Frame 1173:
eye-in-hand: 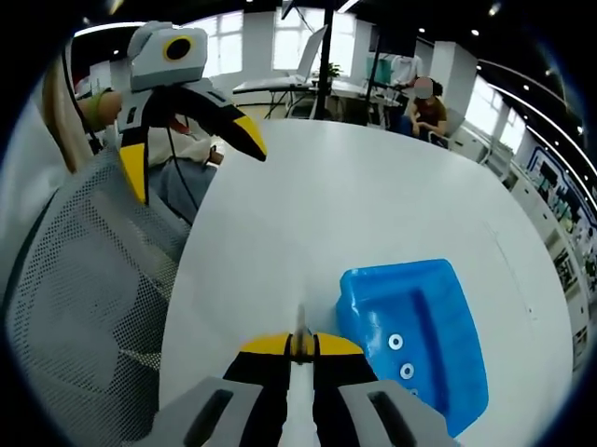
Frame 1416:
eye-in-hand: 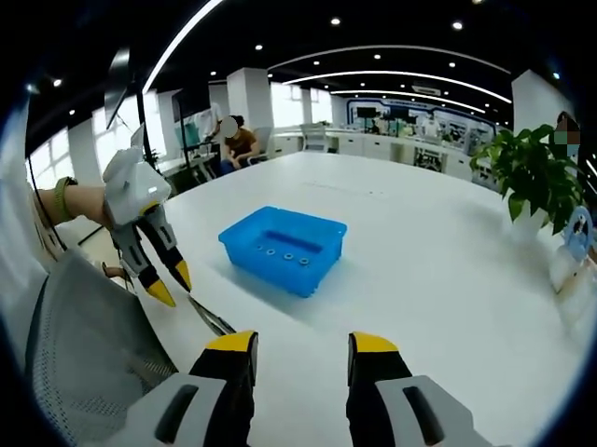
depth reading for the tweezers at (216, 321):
8.5 inches
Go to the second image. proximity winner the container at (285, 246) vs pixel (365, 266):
pixel (365, 266)
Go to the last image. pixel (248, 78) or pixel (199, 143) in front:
pixel (199, 143)
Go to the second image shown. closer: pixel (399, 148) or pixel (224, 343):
pixel (224, 343)
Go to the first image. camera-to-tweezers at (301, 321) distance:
6.6 inches
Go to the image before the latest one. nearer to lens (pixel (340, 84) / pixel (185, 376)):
pixel (185, 376)
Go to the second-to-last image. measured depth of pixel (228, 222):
9.4 inches
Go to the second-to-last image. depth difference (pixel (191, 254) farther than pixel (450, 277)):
2.2 inches
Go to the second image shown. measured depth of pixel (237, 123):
68.1 inches
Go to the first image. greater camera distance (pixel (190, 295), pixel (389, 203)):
pixel (389, 203)
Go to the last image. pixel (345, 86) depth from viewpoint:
186.0 inches
